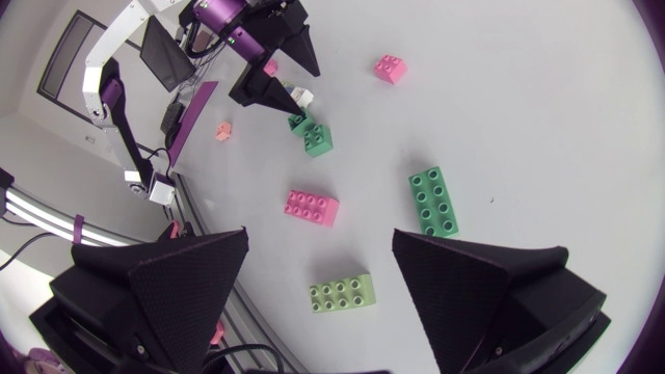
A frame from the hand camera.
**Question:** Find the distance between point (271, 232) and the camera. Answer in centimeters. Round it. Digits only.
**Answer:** 31

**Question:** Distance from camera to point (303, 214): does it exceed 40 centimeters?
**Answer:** no

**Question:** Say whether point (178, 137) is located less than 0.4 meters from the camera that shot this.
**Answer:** no

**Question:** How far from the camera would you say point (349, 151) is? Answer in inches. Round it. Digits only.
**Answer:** 11

